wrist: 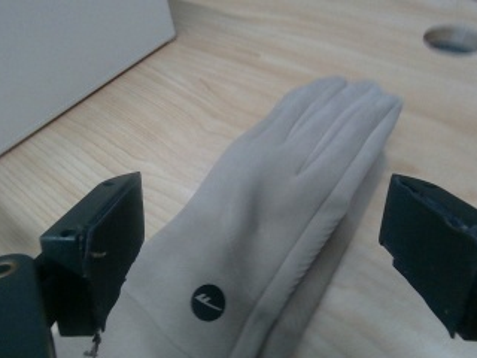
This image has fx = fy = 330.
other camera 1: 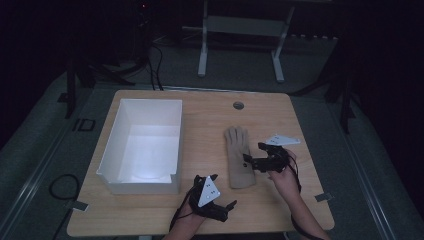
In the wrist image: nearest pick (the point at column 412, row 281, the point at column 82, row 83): The point at column 412, row 281
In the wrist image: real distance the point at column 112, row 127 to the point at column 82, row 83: 0.057 m
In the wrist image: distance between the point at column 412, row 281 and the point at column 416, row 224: 0.015 m
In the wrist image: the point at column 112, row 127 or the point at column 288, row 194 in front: The point at column 288, row 194
